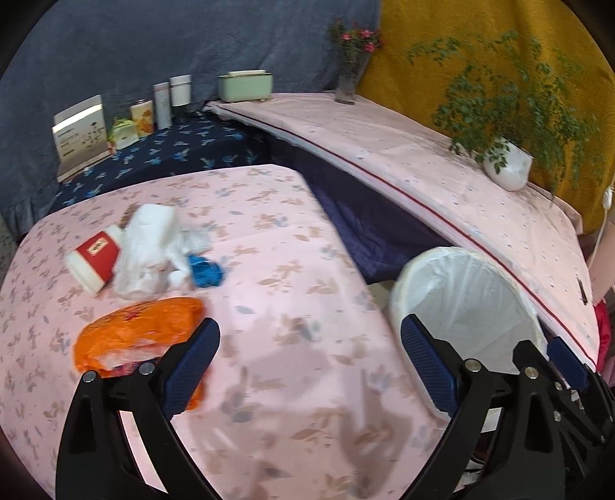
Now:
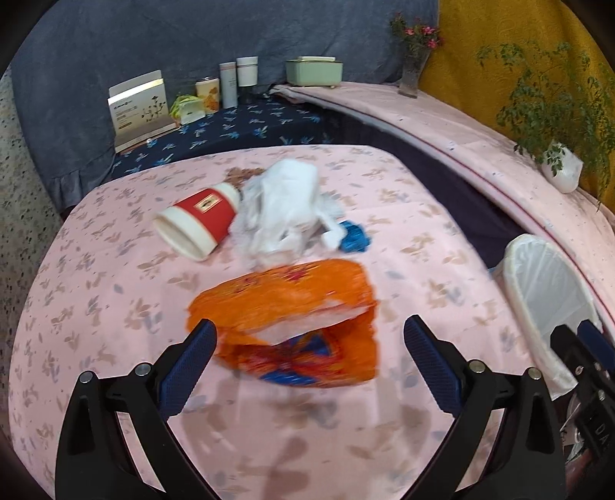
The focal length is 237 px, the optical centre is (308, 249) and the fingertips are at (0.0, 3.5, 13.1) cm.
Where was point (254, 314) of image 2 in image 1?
[97, 346]
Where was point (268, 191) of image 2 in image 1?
[131, 236]
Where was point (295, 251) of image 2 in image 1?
[148, 290]
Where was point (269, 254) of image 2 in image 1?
[124, 295]
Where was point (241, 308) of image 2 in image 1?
[92, 341]
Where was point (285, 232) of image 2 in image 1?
[142, 273]
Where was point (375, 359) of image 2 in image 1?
[203, 393]
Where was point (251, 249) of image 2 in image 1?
[116, 289]
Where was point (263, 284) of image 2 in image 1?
[109, 322]
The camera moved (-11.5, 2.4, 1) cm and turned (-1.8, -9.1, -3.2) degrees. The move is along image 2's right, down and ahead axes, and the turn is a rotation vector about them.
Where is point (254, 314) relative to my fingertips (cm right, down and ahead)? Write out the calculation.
In image 1: (97, 346)
Lens distortion: too large to triangulate
Depth by eye ≈ 13.3 cm
Right of the camera ≈ -3.2 cm
Down from the camera ≈ 3.8 cm
Offset = (right, down, depth) - fingertips = (-3.2, 3.8, 13.3) - (0.0, 3.5, 13.1) = (-3.2, 0.3, 0.2) cm
Between the fingers? maybe
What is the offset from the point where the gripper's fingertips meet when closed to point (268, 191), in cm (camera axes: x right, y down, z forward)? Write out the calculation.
In image 1: (131, 236)
Lens distortion: too large to triangulate
Depth by eye ≈ 21.2 cm
Right of the camera ≈ -3.7 cm
Down from the camera ≈ -5.4 cm
Offset = (right, down, depth) - fingertips = (-3.7, -5.4, 21.2) - (0.0, 3.5, 13.1) = (-3.7, -8.9, 8.1) cm
Between the fingers? no
